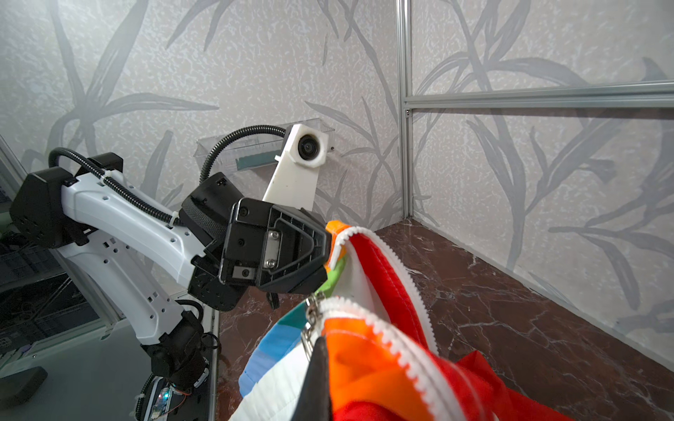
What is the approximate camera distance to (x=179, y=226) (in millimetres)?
294

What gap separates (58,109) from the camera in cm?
52.0

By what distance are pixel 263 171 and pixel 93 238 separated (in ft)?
1.417

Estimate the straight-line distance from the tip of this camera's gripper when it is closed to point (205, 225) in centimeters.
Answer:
21.1

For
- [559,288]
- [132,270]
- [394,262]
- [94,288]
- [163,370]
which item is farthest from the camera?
[94,288]

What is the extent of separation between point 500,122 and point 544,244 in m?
0.278

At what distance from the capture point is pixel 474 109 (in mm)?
594

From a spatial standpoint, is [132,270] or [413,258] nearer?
[132,270]

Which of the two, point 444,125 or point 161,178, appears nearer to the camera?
point 161,178

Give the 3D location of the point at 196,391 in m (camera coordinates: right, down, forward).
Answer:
(-0.260, 0.329, 0.465)

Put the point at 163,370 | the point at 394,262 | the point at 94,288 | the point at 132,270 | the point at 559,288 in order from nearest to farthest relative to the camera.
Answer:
1. the point at 394,262
2. the point at 132,270
3. the point at 163,370
4. the point at 559,288
5. the point at 94,288

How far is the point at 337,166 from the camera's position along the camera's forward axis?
0.804 m

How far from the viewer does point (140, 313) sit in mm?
382

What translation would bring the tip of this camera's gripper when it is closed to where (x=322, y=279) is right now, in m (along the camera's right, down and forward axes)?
(-0.003, -0.008, 0.067)

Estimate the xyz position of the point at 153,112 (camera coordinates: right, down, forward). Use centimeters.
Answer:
(-42.8, -23.0, 58.3)

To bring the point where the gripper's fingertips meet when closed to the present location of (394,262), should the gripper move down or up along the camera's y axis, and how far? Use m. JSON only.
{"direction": "up", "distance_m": 0.024}

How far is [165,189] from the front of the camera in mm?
646

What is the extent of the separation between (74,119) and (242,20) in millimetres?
441

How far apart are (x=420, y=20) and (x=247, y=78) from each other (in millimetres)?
504

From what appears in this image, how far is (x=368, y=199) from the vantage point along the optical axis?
0.891 metres

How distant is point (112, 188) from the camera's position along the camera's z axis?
30.4 centimetres

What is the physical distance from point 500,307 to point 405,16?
0.765 meters

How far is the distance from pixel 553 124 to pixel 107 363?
42.78 inches

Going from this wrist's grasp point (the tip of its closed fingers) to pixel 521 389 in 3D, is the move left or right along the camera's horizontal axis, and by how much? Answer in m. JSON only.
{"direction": "right", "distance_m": 0.316}

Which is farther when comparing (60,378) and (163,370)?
(60,378)

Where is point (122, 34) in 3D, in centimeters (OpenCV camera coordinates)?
(-44.9, -36.5, 51.7)

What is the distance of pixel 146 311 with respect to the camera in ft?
1.266
